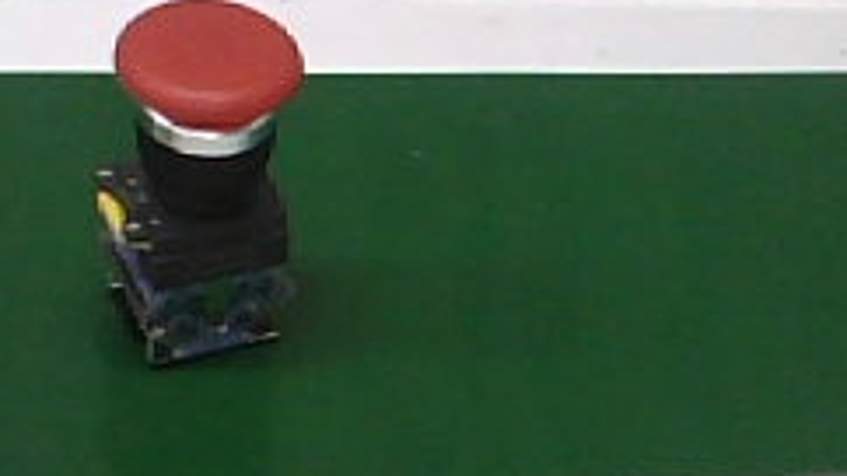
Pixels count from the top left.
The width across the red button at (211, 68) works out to 0.04 metres.
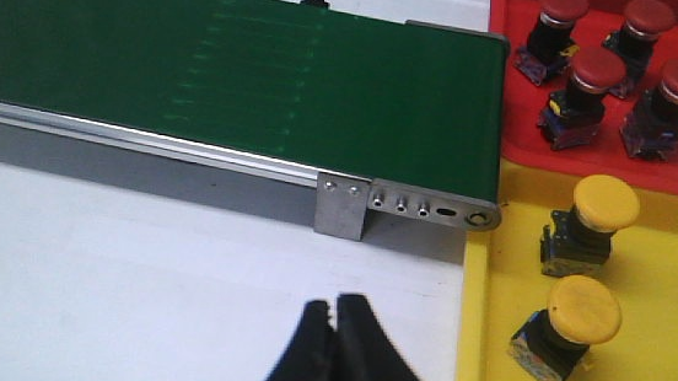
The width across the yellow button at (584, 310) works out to 0.04 metres.
